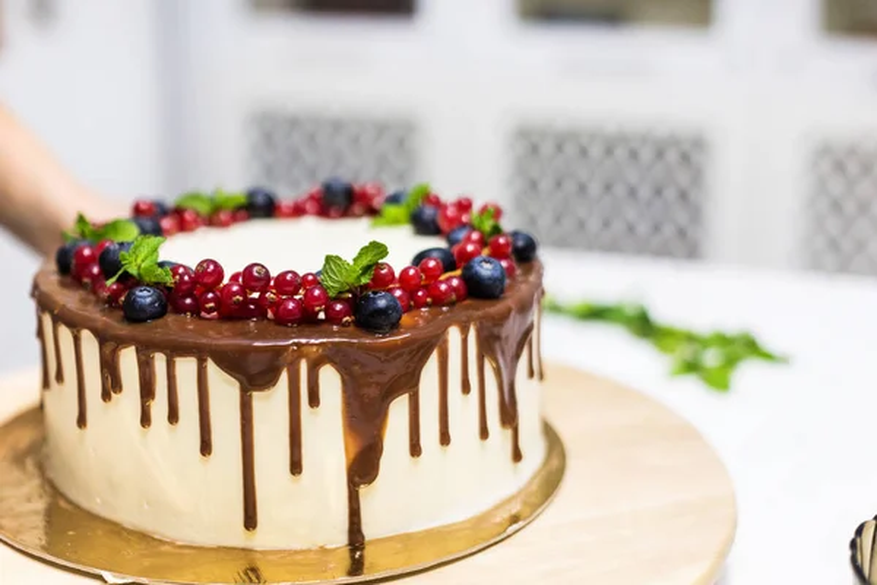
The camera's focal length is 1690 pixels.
What is the direct line distance between the mesh panel seen at 611,189 and the point at 388,424?
Options: 1.1 metres | 1.9 metres
1.9 metres
I need the actual distance from the point at 187,59 to the point at 556,315, not the on-screen one.
Options: 0.9 metres | 7.5 metres | 3.6 metres | 1.8 metres
1.8 metres
Is the mesh panel seen at 611,189 located more distant from the camera compared to the point at 556,315?
Options: No | Yes
Yes
